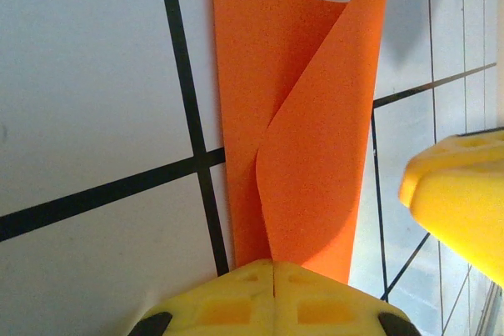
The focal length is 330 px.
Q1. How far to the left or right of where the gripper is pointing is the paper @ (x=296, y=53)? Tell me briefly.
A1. Maybe 1 cm right.

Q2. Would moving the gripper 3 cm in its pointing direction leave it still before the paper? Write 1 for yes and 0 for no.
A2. 1

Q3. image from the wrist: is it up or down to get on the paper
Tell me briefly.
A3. Up from the camera's view.

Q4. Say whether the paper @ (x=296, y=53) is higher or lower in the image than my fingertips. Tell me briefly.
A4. In the image, the paper @ (x=296, y=53) appears higher than the fingertips.

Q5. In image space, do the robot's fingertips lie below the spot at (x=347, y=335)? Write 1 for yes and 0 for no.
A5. 0.

